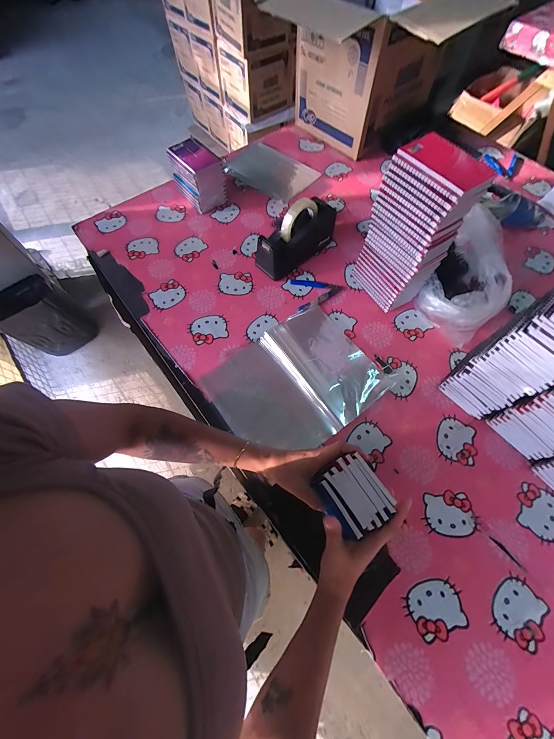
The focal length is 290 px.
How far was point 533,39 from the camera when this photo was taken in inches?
59.30

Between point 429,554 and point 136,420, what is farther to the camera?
point 429,554

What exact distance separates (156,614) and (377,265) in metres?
0.676

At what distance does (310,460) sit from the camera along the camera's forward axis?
448mm

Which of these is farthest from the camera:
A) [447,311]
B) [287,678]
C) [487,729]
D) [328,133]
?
[328,133]

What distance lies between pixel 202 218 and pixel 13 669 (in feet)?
2.993

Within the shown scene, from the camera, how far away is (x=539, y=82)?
1.555 m

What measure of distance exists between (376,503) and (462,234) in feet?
2.270

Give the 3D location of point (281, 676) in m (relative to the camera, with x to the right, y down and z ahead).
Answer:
(0.005, 0.366, 0.350)

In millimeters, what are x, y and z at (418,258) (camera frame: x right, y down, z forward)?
(260, -204, 541)

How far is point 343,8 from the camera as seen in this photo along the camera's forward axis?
2.499 feet

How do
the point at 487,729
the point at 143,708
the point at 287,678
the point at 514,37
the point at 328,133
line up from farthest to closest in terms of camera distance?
1. the point at 514,37
2. the point at 328,133
3. the point at 487,729
4. the point at 287,678
5. the point at 143,708

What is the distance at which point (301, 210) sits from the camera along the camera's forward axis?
0.664 meters

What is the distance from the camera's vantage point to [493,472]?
0.539m

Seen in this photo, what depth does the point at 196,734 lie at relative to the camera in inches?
7.27

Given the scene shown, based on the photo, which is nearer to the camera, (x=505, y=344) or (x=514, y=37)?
(x=505, y=344)

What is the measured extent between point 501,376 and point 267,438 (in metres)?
0.418

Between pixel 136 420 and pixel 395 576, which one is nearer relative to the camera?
pixel 136 420

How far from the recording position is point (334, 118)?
94.8 cm

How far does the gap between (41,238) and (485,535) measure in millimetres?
2985

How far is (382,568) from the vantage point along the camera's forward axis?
18.81 inches

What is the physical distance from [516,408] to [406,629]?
0.393 m

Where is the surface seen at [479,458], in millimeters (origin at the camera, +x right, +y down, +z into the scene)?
(378, 166, 550)
